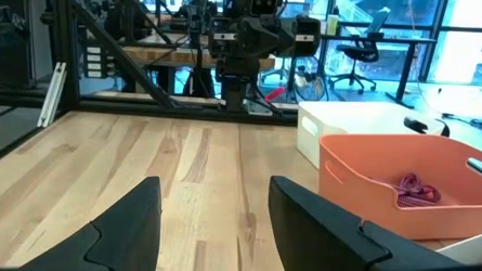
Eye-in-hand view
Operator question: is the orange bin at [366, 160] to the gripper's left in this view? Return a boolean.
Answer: False
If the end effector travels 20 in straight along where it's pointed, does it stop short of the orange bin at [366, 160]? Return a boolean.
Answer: False
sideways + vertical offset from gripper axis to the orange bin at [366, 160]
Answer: Right: 9.2 in / down: 5.8 in
